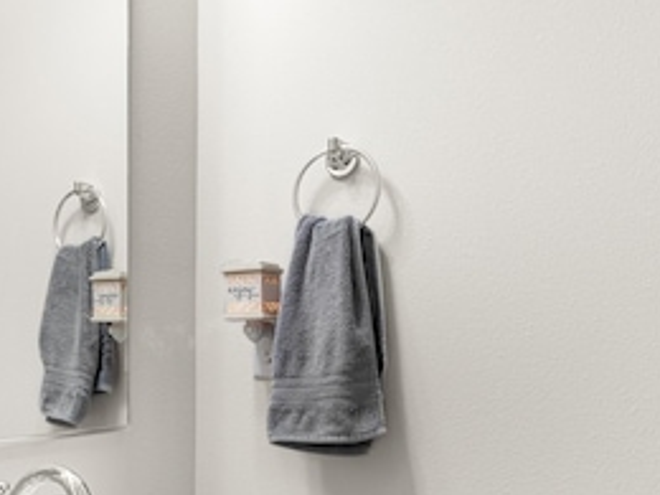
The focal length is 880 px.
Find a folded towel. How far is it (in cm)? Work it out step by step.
Position in the image: (328, 338)
Endpoints: (323, 445), (336, 219)
Size in the image = √((336 − 323)² + (445 − 219)²) = 226 px
True size ≈ 28.6 cm
Distance from the camera = focal length × true size ÷ size in the image = 880 × 28.6 ÷ 226 = 111.4 cm
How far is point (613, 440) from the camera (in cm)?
103.9
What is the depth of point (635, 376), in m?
1.03
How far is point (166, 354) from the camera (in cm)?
129.0
